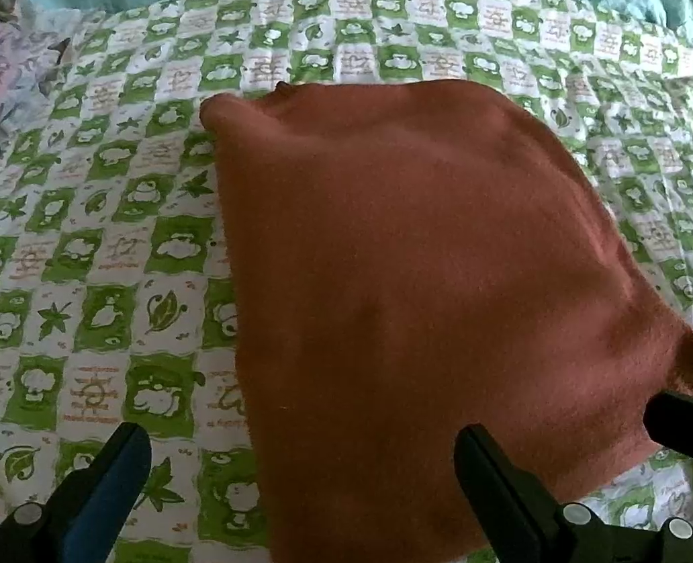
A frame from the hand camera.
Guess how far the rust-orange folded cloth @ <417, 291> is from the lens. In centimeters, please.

17.5 centimeters

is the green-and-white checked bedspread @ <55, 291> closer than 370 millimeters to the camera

yes

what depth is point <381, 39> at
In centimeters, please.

34.7 centimeters

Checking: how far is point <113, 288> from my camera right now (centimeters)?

21.9 centimeters

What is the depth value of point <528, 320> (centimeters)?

17.4 centimeters

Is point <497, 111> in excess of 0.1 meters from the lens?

yes

